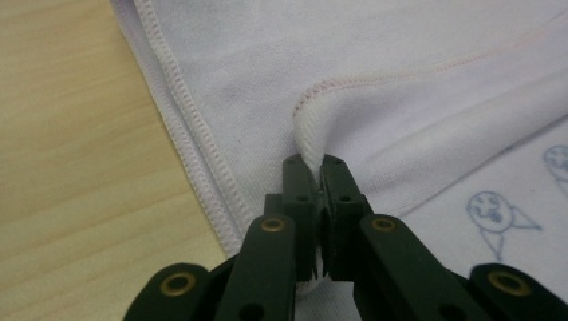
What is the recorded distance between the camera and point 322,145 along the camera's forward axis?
0.121m

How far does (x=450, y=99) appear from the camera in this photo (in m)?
0.162

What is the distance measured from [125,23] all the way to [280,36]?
3.24 inches

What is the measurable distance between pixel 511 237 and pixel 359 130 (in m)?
0.080

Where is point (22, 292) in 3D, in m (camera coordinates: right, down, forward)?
(-0.085, 0.042, 0.093)

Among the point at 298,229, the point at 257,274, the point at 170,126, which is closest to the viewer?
the point at 257,274

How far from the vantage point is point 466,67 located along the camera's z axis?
0.572 feet

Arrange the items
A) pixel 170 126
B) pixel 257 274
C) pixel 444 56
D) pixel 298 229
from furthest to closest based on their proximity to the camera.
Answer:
pixel 444 56 > pixel 170 126 > pixel 298 229 > pixel 257 274

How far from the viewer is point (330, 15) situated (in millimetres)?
177

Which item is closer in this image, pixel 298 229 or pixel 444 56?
pixel 298 229

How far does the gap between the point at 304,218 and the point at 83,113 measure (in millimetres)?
115

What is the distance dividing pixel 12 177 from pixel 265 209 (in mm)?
104

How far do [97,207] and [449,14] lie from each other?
237 millimetres

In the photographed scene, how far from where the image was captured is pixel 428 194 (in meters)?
0.129

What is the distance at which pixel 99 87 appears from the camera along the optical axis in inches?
5.47

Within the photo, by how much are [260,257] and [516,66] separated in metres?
0.208

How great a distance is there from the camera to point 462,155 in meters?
0.138

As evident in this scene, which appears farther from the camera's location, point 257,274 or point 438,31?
point 438,31

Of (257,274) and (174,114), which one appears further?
(174,114)

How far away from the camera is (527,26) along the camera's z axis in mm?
202

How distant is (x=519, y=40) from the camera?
0.192 metres

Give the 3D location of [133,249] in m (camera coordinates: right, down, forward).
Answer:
(-0.054, 0.032, 0.104)

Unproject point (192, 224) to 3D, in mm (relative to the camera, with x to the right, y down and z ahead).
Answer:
(-33, 22, 103)
